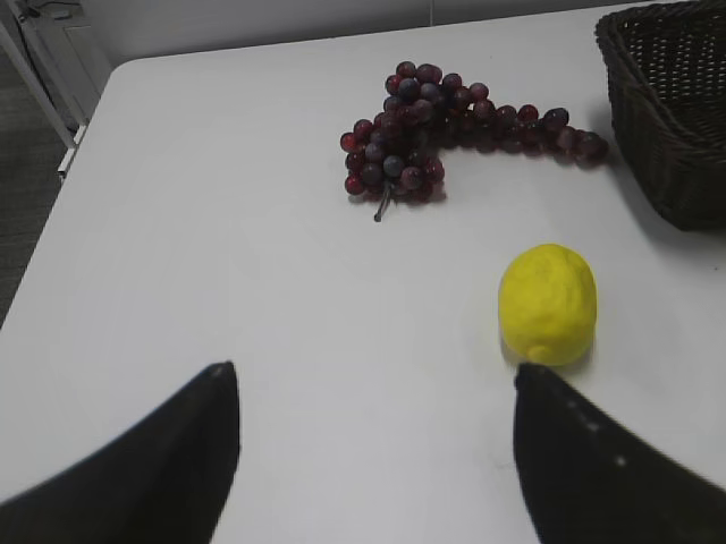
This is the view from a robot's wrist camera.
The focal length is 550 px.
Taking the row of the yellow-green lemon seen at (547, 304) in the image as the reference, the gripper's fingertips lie below it.
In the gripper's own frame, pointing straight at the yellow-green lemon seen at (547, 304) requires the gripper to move down.
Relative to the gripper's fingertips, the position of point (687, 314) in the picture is higher.
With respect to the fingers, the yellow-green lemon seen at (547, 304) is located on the right.
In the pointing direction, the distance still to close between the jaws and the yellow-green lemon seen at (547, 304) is 20.4 cm.
